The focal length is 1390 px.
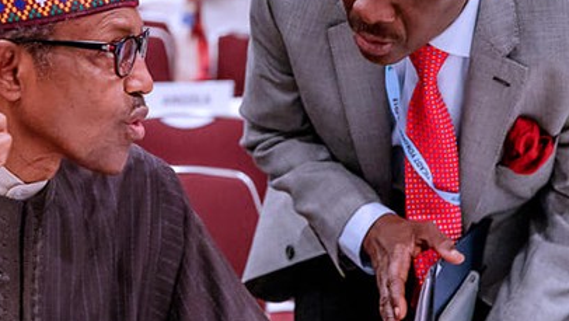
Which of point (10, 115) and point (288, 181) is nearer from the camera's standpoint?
point (10, 115)

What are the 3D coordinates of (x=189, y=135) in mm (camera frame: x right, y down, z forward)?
(-237, -63, 3476)

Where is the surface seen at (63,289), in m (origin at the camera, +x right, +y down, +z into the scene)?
(-0.26, 0.15, 1.64)

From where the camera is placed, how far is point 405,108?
2.09 m

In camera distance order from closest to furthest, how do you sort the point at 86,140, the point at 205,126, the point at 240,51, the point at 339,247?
the point at 86,140 < the point at 339,247 < the point at 205,126 < the point at 240,51

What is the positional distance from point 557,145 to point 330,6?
41 cm

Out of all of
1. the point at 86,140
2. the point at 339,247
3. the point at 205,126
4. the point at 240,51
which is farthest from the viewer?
the point at 240,51

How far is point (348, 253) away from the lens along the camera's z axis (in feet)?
6.92

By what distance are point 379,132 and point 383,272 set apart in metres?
0.27

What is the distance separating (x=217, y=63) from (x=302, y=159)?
3.57 m

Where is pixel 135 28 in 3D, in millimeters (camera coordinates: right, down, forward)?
(-171, -151, 1583)

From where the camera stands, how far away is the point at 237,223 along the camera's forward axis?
3.08m

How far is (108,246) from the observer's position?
1.69 m

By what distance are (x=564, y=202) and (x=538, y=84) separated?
229 millimetres

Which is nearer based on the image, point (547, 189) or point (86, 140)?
point (86, 140)

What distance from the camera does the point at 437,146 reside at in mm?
2061

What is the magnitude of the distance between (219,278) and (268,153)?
51 cm

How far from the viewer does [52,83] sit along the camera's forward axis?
60.8 inches

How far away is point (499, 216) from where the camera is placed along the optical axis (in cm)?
223

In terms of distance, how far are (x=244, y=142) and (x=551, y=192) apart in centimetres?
50

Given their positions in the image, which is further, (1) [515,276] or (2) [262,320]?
(1) [515,276]

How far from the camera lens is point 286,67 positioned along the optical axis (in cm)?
221

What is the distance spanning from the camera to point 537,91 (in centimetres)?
206
